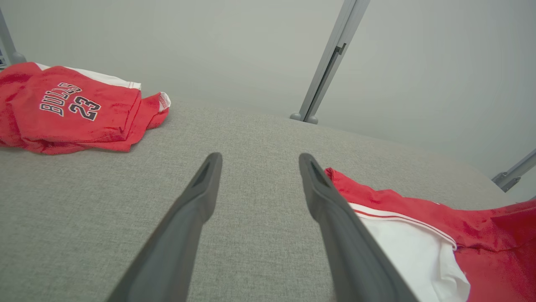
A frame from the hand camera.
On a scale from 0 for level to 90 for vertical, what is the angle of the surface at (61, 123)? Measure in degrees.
27
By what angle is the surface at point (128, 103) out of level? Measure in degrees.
11
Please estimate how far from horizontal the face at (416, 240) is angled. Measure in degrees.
7
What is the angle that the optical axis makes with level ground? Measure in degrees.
40
